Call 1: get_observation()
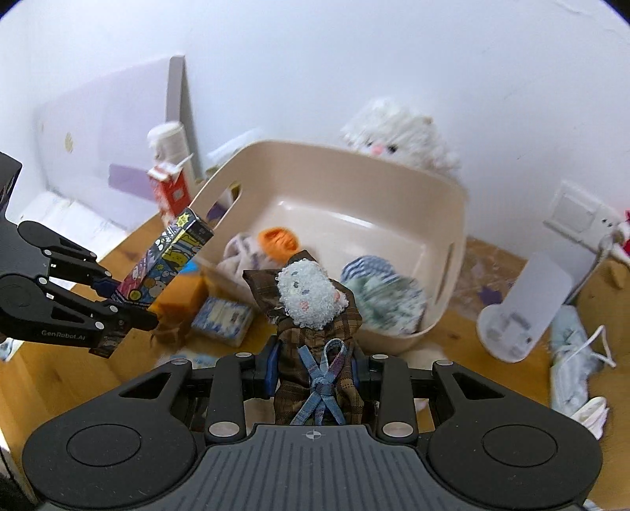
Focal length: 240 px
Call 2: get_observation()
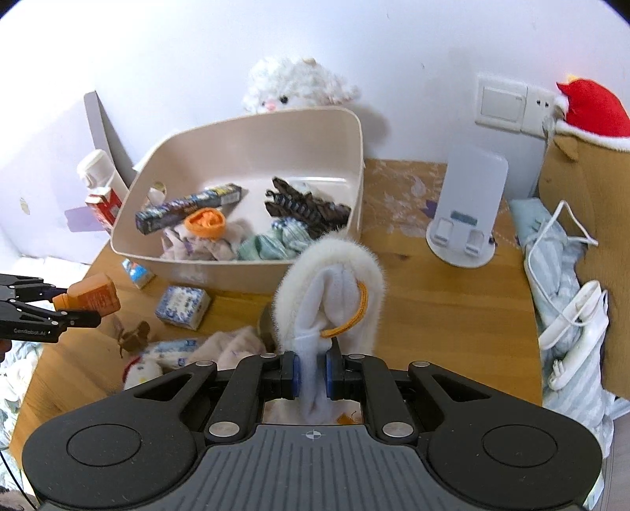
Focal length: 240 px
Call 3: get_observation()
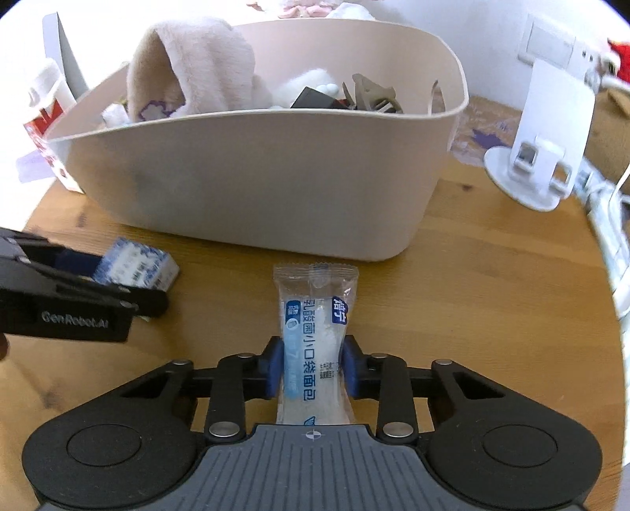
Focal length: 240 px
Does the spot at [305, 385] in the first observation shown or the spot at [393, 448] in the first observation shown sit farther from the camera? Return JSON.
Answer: {"result": "spot at [305, 385] in the first observation shown"}
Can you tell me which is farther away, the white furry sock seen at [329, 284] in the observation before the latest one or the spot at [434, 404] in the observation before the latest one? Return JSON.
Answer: {"result": "white furry sock seen at [329, 284] in the observation before the latest one"}
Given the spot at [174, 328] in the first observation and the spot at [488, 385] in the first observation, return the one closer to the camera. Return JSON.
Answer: {"result": "spot at [488, 385] in the first observation"}
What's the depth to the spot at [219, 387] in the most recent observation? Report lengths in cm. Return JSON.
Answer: {"result_cm": 7.0}
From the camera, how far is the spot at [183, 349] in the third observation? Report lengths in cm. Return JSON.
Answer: {"result_cm": 14.6}
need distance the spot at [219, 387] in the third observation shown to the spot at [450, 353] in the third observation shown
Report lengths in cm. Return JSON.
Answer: {"result_cm": 13.3}
